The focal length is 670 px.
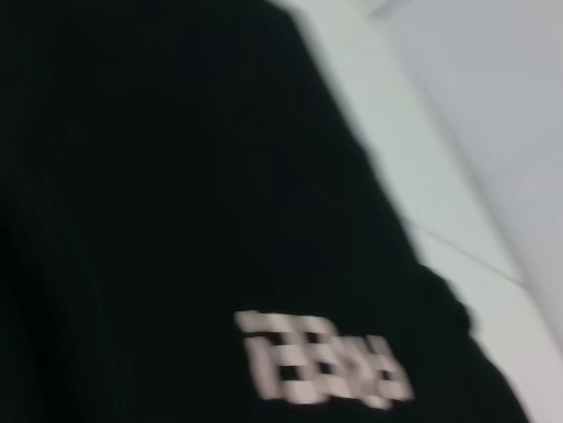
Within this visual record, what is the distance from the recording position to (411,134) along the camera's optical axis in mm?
840

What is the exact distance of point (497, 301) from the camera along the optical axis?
2.530 feet

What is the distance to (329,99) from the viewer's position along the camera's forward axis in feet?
2.115

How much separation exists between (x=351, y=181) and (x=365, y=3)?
1.700 ft

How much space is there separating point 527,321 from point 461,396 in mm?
345

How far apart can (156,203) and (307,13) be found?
45.7 centimetres

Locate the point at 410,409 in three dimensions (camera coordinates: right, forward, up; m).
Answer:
(0.084, 0.445, -0.130)

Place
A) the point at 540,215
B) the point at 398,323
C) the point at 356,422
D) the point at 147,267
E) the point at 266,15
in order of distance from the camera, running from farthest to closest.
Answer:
the point at 540,215
the point at 266,15
the point at 398,323
the point at 356,422
the point at 147,267

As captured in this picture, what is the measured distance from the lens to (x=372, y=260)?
20.77 inches

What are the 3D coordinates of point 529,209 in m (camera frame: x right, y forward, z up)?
(0.367, 1.001, 0.003)

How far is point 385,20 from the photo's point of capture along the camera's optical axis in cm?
106.1

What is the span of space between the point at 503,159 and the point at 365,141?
450 millimetres

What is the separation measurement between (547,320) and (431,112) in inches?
13.21

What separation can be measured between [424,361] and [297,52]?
12.13 inches

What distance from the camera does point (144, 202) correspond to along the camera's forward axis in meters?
0.319

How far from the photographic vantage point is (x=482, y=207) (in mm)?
950

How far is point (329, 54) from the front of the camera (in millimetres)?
721

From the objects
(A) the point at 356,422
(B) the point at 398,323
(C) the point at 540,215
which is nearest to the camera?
(A) the point at 356,422

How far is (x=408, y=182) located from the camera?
72.4 centimetres

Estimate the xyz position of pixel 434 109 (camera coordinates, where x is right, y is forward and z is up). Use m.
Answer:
(0.236, 1.034, 0.158)

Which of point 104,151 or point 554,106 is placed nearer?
point 104,151

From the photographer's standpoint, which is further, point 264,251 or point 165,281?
point 264,251

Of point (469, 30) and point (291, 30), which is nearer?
point (291, 30)
